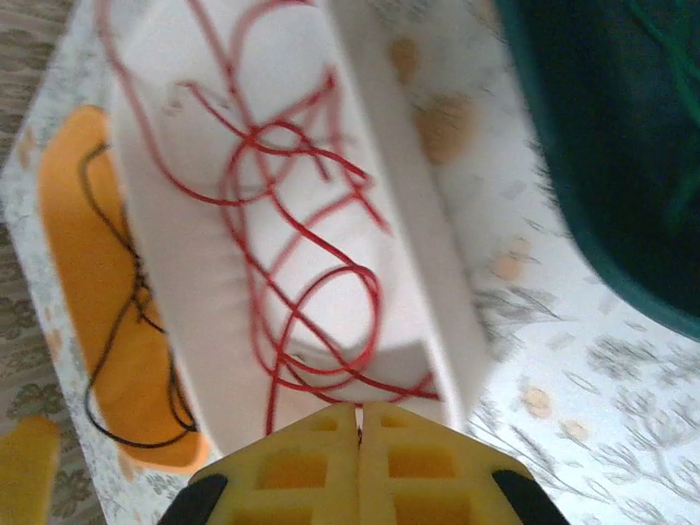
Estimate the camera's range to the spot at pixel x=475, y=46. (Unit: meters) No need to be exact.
It's 0.18m away.

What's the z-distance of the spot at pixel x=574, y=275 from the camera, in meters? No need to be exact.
That's 0.17m.

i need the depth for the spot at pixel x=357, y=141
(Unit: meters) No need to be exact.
Close to 0.22m.

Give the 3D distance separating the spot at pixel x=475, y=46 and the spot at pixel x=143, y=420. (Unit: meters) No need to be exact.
About 0.34m apart.

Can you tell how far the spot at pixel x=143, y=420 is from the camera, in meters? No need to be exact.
About 0.33m from the camera.

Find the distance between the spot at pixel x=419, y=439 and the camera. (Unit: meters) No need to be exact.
Looks like 0.07m.

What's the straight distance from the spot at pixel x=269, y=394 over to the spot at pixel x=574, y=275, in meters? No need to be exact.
Just about 0.18m.

